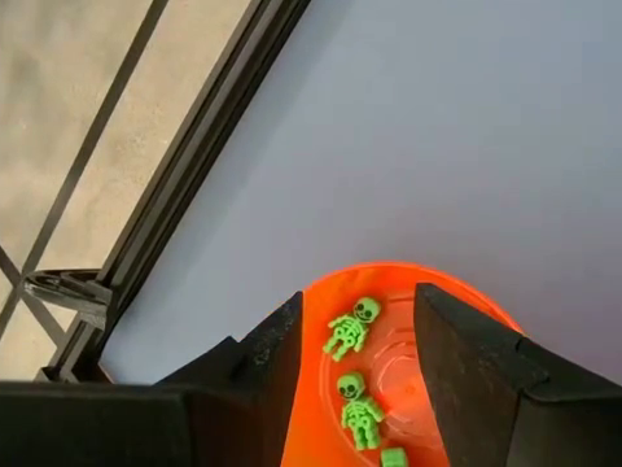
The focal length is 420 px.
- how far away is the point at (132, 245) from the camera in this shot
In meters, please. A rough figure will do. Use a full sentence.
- The range from the camera to the point at (132, 245) is 0.26 m.
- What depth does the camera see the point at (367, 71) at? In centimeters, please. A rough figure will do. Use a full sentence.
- Along the camera's viewing axis, the point at (367, 71) is 21 cm out.
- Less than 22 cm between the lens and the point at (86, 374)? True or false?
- false
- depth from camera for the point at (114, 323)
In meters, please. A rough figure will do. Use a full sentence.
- From the viewpoint of this photo, the point at (114, 323) is 0.28 m away.
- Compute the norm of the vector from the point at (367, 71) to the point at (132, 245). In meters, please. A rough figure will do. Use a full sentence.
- Between the point at (367, 71) and the point at (132, 245), the distance is 0.17 m.
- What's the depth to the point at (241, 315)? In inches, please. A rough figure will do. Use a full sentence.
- The range from the camera to the point at (241, 315) is 9 in.
